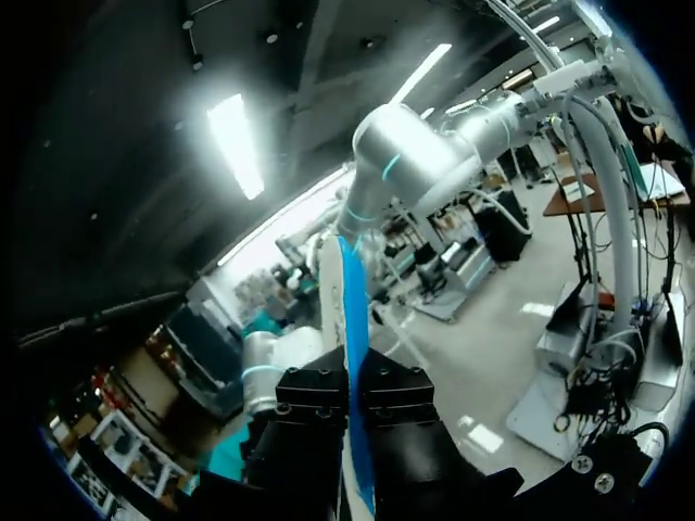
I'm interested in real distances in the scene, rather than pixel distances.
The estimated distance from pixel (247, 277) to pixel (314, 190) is 3.09 m.
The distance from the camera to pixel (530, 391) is 0.75 m.
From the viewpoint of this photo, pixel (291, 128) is 3.25 m away.
